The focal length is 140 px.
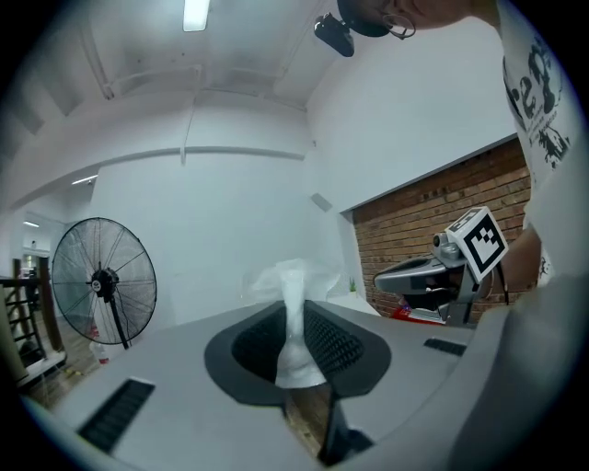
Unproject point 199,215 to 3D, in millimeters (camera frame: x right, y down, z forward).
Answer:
(-895, -166, 1150)

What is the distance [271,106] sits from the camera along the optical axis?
5.664 feet

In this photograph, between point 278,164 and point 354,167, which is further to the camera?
point 278,164

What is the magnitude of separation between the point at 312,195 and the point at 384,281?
1.546 m

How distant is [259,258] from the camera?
128.0cm

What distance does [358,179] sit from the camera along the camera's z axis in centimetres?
127.2

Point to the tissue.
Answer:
[292, 280]

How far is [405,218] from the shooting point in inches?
40.46

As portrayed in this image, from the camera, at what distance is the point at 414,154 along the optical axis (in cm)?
75.4

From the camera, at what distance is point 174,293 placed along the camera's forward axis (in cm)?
92.2

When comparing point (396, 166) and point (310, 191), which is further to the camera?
point (310, 191)

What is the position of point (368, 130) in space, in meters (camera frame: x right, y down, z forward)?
(0.710, -0.996, 1.061)

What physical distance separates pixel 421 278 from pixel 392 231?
4.149ft

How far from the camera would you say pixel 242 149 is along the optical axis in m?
1.401

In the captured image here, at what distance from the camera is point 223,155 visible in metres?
1.357

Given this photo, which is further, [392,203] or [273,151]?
[273,151]

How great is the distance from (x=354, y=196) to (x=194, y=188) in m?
1.627

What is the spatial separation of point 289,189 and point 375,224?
1.029 meters
